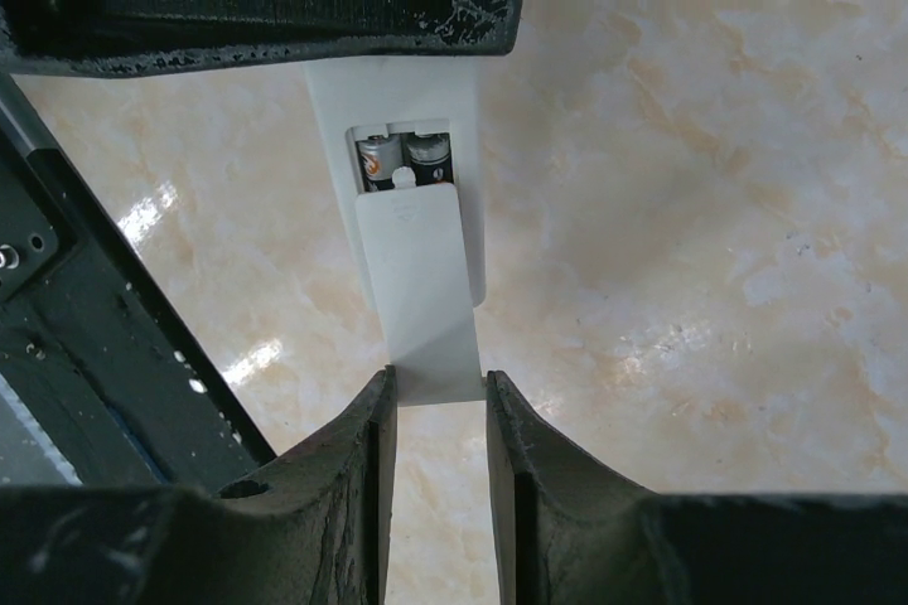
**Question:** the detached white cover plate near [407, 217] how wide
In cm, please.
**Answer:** The detached white cover plate near [407, 217]: about 2.4 centimeters.

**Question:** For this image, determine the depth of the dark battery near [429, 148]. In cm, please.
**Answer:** Approximately 12.3 centimeters.

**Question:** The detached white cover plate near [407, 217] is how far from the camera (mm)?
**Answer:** Approximately 129 millimeters.

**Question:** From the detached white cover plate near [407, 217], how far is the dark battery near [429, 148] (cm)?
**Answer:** 1.7 centimeters

